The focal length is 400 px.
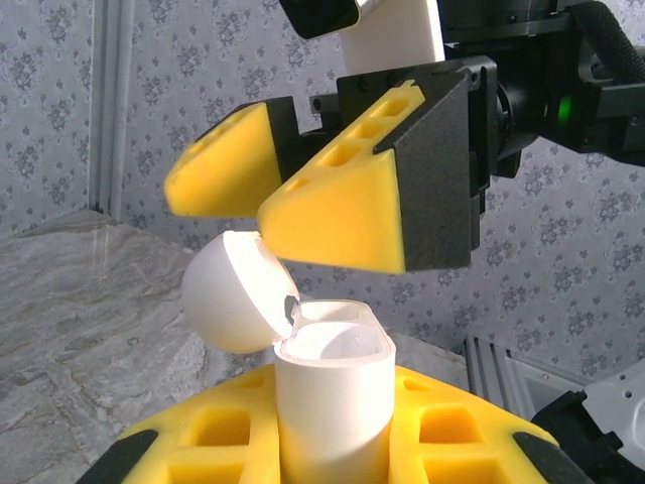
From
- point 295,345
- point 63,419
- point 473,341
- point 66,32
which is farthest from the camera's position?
point 473,341

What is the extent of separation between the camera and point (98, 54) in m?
0.63

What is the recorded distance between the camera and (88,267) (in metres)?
0.56

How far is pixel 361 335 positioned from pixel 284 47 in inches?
24.04

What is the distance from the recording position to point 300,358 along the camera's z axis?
0.06 m

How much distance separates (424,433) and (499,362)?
0.67 meters

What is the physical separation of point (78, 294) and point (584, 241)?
72.7 cm

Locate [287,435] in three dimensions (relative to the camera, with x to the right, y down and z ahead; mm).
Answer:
(-5, 31, 64)

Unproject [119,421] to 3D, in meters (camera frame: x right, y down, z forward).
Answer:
(-0.194, 0.174, 0.378)

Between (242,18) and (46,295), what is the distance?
47.4cm

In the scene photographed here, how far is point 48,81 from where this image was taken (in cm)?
57.1

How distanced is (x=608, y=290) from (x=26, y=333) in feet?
2.63

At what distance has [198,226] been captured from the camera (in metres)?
0.74

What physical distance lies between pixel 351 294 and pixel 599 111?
0.58 metres

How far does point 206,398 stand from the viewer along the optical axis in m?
0.07

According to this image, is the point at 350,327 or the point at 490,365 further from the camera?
the point at 490,365

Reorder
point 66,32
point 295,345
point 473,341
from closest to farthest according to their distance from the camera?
point 295,345
point 66,32
point 473,341

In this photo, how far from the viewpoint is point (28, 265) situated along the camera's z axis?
1.742 ft

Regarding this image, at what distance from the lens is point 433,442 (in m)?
0.07

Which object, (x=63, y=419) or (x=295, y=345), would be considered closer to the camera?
(x=295, y=345)

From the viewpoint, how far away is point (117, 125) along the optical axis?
2.276 feet

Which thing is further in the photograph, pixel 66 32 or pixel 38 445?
pixel 66 32

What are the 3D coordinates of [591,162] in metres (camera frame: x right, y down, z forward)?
(0.389, -0.114, 0.562)
